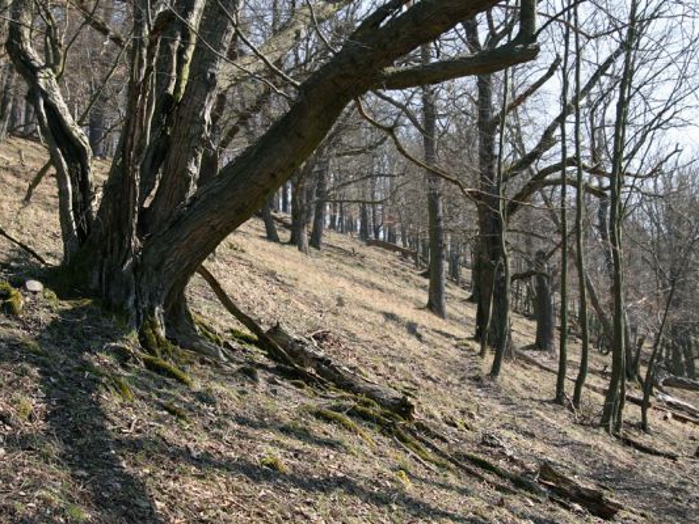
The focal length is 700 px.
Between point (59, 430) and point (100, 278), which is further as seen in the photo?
point (100, 278)

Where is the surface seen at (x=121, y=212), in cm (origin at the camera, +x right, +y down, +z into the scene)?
(-213, -46, 661)

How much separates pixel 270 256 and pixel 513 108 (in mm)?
7520

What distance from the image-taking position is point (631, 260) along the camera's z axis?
29576 mm

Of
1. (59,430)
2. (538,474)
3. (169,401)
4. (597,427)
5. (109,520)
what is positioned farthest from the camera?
(597,427)

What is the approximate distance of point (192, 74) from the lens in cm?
717

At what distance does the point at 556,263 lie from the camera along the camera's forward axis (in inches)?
1515

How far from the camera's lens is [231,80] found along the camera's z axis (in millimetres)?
8150

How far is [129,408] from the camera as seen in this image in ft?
17.5

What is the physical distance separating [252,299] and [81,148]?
521cm

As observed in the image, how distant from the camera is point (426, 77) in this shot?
6086mm

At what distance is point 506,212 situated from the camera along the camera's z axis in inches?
655

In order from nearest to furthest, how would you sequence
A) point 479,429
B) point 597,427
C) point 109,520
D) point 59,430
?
point 109,520 → point 59,430 → point 479,429 → point 597,427

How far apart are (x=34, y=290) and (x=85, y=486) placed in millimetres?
2819

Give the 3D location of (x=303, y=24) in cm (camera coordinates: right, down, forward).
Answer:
(-59, -306, 906)

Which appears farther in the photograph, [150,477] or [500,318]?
[500,318]

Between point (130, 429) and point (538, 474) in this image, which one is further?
point (538, 474)

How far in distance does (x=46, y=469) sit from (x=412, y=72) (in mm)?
4155

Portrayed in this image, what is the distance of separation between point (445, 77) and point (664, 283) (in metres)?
18.1

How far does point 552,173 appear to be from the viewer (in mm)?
16864

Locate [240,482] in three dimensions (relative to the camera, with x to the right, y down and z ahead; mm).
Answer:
(-759, 1542, 4920)

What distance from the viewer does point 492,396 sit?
42.4ft

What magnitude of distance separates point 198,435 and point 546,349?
56.2 feet
